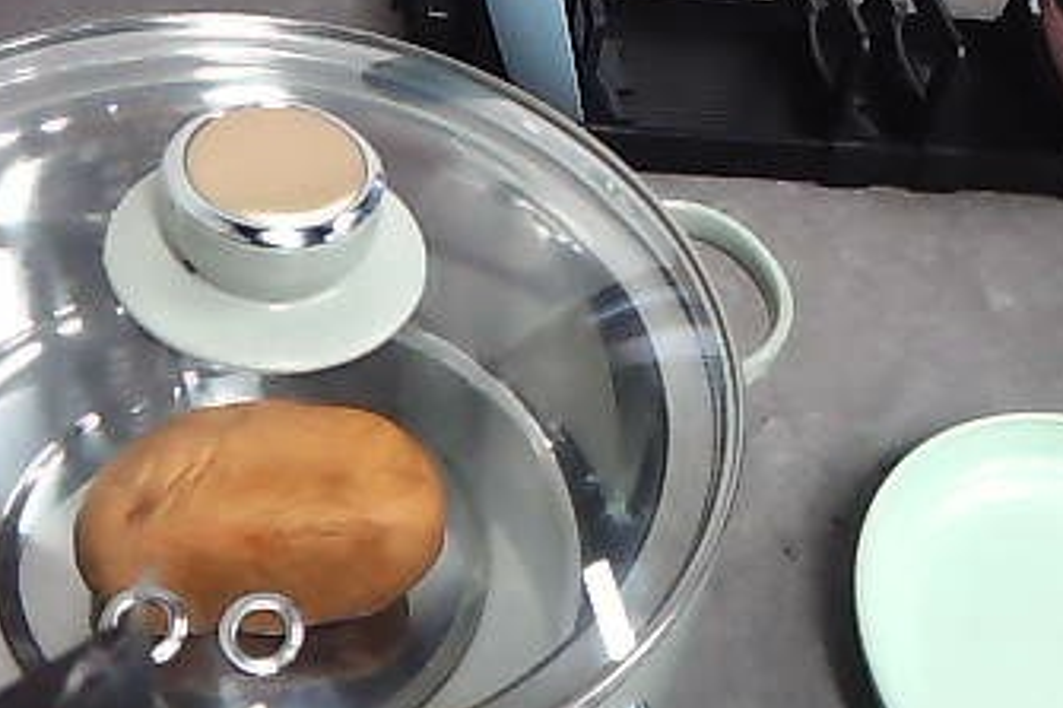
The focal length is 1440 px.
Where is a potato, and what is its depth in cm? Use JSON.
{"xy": [318, 503], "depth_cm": 37.7}
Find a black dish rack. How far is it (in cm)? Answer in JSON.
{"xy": [810, 87], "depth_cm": 69.4}
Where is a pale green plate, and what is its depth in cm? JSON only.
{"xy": [1023, 541], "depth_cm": 54.9}
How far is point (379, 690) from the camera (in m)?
0.407
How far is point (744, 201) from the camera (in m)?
0.650
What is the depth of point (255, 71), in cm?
42.3
